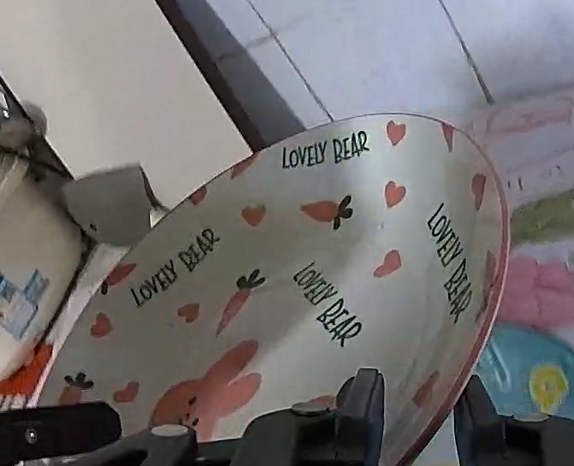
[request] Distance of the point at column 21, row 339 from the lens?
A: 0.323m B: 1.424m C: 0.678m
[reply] C
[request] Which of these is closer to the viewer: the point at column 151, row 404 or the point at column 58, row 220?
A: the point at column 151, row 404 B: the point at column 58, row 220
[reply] A
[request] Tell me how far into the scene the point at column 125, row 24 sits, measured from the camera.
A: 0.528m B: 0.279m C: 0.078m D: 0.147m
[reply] A
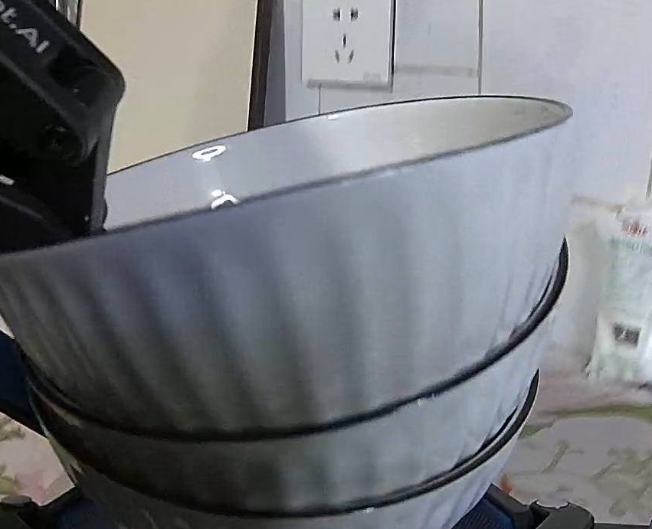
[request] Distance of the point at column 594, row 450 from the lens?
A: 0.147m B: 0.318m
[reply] B
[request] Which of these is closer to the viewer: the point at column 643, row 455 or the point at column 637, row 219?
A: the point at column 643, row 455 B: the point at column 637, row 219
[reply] A
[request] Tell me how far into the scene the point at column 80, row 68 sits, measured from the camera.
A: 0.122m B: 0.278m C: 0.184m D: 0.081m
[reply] D
